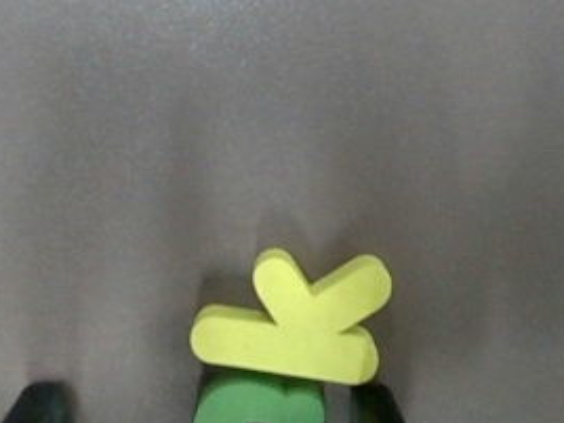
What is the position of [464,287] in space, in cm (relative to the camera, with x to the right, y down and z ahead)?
(3.3, 1.4, 15.3)

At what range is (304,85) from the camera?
146 millimetres

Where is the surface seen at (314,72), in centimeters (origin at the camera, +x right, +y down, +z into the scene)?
(0.6, -2.5, 14.6)

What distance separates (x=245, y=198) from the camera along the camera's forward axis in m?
0.15

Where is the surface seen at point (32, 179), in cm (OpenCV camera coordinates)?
(-4.6, -0.6, 14.9)

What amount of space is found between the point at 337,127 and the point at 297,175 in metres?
0.01

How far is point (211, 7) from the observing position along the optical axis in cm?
14.3

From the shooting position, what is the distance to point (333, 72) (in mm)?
146

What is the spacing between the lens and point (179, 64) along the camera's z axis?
0.476 ft

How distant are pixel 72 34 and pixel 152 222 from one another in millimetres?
37

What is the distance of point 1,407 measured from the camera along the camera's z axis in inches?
6.16

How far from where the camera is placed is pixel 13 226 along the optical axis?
15.0 cm

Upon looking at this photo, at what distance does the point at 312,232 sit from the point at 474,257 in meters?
0.03

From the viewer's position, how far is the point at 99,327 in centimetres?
15.4

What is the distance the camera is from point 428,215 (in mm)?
150

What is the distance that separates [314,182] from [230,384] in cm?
3.9

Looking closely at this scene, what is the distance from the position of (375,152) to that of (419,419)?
0.05 metres

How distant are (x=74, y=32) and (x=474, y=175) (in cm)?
7.7
